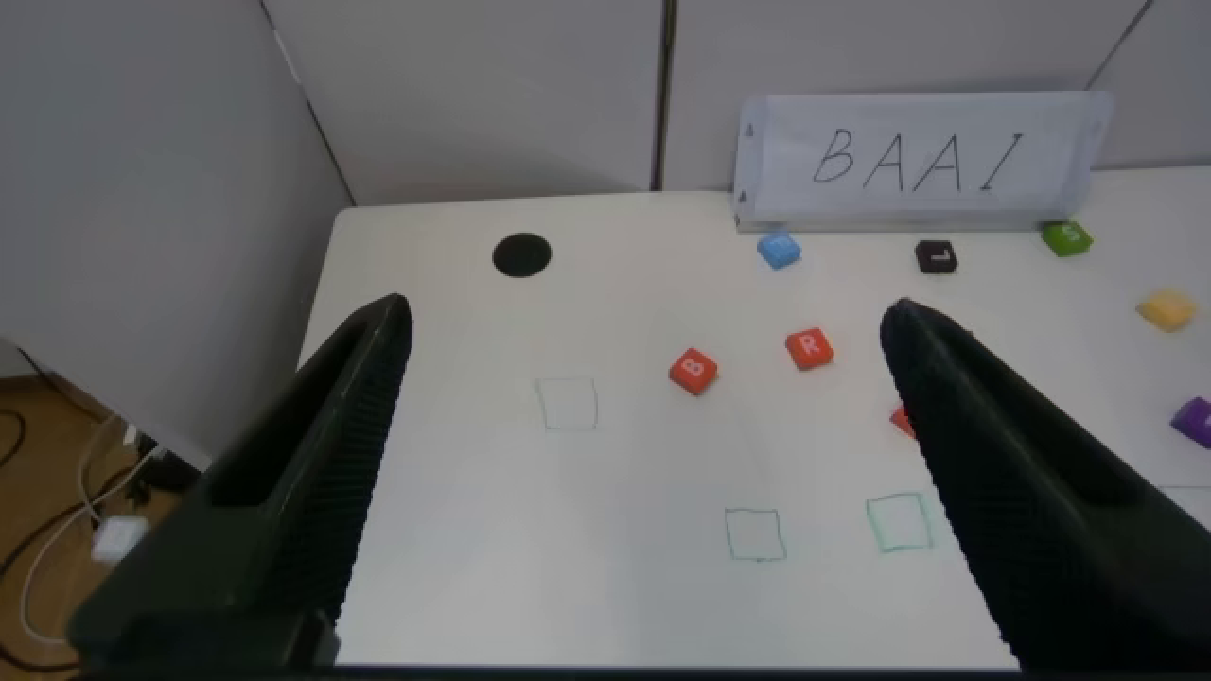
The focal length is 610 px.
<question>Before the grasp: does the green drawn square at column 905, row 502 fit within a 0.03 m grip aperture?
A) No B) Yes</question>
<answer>A</answer>
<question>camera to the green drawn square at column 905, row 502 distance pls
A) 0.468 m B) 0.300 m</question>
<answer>A</answer>
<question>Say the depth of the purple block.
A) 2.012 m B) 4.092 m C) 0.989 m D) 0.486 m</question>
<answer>D</answer>
